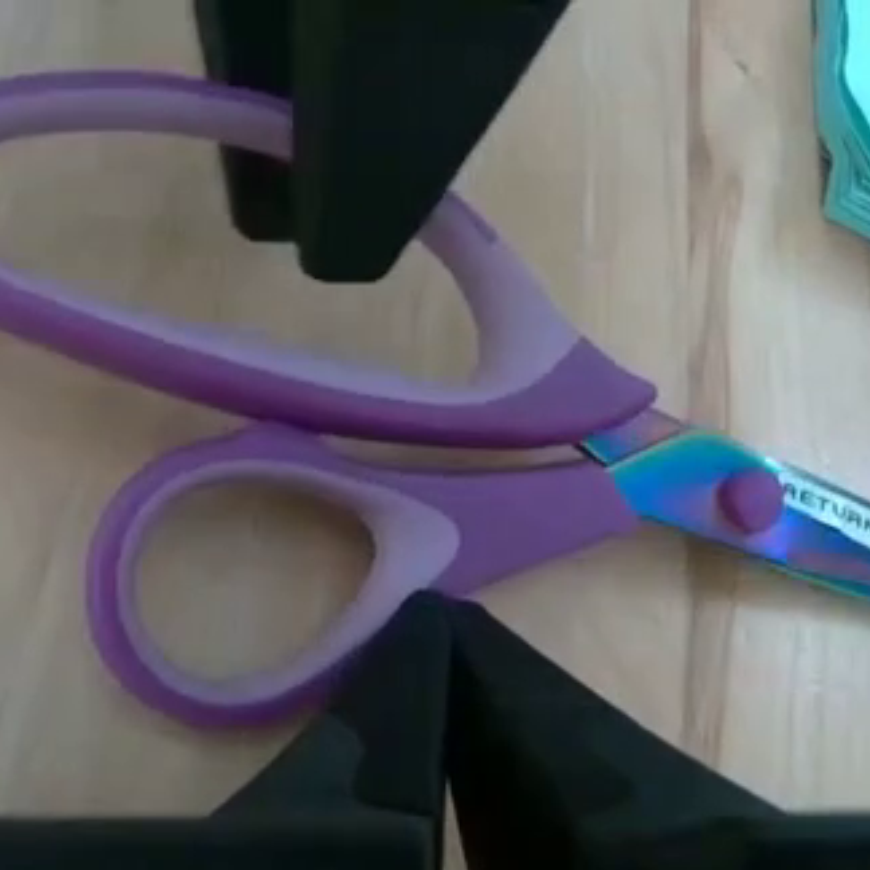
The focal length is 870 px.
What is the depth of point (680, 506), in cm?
11.7
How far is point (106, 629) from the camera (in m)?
0.10
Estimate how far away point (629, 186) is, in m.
0.16
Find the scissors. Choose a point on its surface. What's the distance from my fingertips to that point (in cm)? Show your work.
Where the fingertips would meet: pixel (444, 644), depth ≈ 11.0 cm
Scissors: pixel (468, 524), depth ≈ 11.1 cm
Ahead = object depth - fingertip depth = 11.1 - 11.0 = 0.1 cm
Right of the fingertips ≈ 0.3 cm
Down from the fingertips ≈ -1.5 cm
Total distance = √(ahead² + right² + down²) = √(0.1² + 0.3² + (-1.5)²) = 1.5 cm
